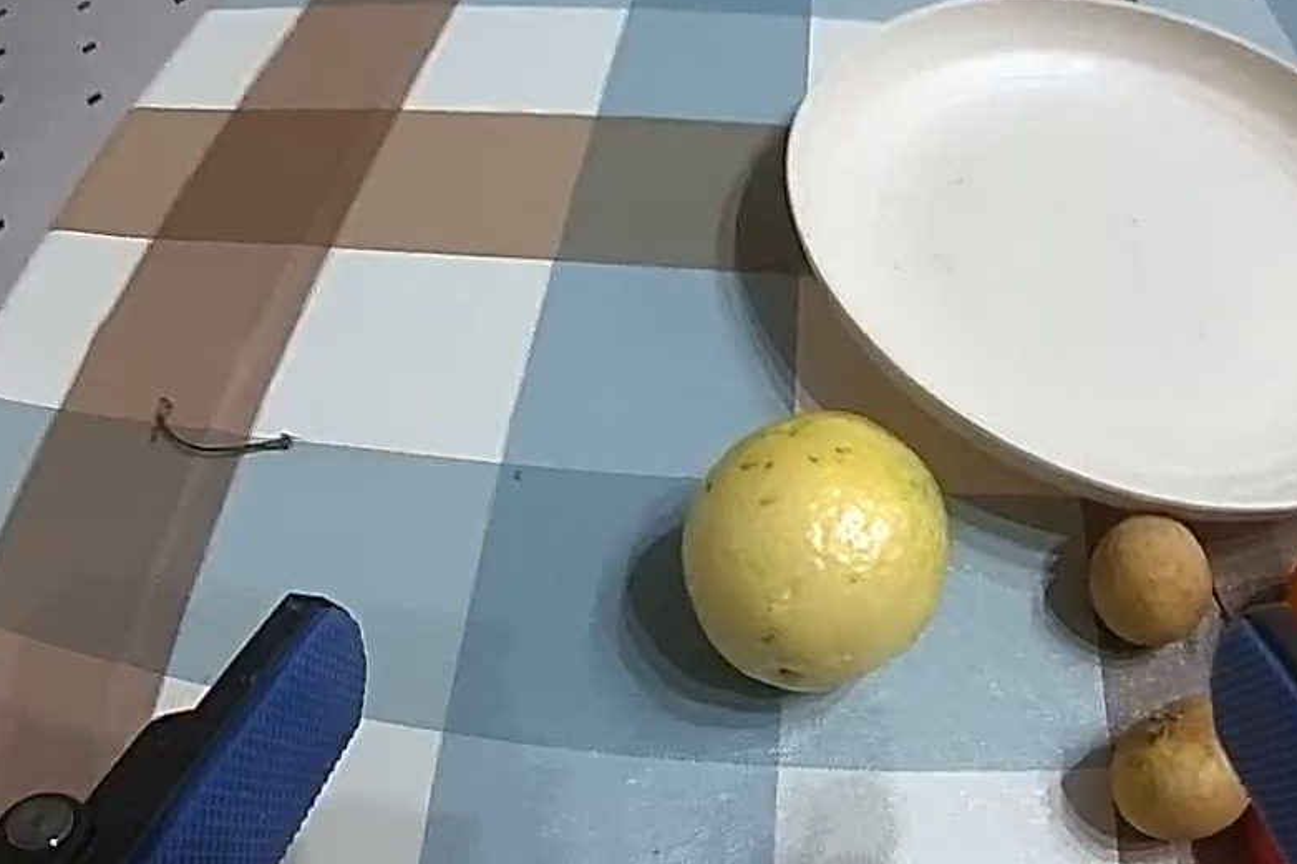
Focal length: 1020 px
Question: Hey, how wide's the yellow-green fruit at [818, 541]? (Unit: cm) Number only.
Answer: 4.7

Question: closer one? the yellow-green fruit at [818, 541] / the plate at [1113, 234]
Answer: yellow-green fruit

